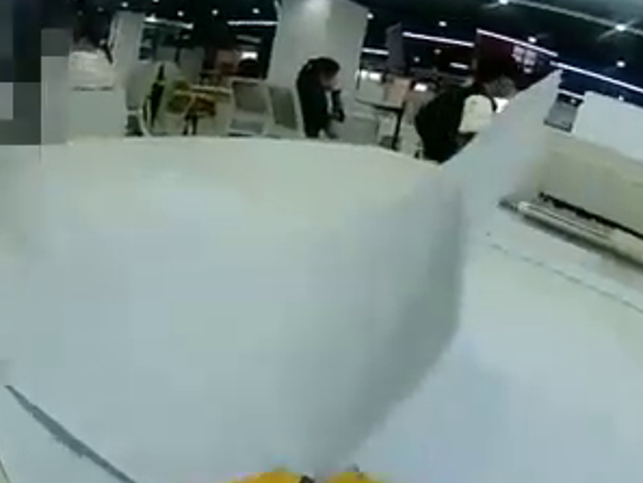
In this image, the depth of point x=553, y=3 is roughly 4.150 m.
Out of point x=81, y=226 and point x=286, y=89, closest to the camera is point x=81, y=226.
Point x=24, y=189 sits 0.324 m from the camera.
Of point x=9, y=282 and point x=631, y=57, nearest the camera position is point x=9, y=282.
